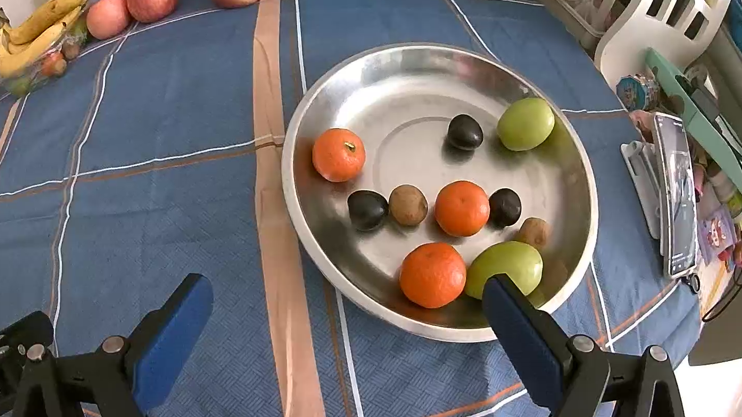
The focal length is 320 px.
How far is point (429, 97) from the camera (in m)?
0.261
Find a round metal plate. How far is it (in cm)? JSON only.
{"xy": [398, 96], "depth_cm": 25.9}
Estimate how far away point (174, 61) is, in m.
0.286
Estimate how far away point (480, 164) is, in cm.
23.4
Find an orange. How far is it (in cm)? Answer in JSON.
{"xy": [432, 274], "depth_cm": 16.2}
